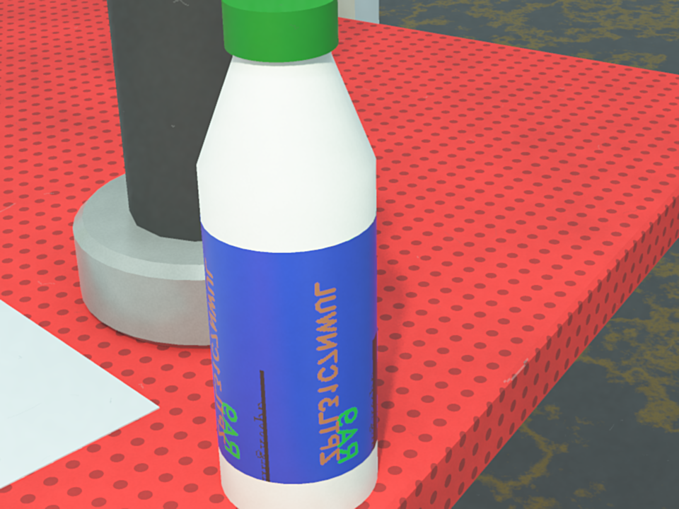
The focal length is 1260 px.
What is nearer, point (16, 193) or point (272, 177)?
point (272, 177)

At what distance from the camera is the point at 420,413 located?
1.385 feet

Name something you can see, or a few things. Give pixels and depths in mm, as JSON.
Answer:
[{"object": "bottle", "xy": [290, 264], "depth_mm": 332}]

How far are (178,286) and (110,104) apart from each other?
26.5 centimetres

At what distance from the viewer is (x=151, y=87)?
43.7 cm

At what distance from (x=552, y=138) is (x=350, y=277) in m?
0.314

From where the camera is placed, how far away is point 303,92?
0.321 meters

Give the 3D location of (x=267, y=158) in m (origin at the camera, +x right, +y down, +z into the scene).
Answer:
(-0.018, -0.025, 0.323)

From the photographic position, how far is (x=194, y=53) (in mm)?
428

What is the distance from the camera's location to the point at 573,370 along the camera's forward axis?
77.33 inches

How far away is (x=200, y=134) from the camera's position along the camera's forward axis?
0.442 m

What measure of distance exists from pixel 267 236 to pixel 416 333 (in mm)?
151

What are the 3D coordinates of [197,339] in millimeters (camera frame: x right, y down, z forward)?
(-51, 31, 455)

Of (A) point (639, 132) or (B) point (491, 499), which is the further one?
(B) point (491, 499)

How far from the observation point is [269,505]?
37.2 centimetres

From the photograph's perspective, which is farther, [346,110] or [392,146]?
[392,146]

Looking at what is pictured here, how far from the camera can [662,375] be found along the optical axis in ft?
6.395

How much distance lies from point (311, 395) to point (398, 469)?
58 millimetres
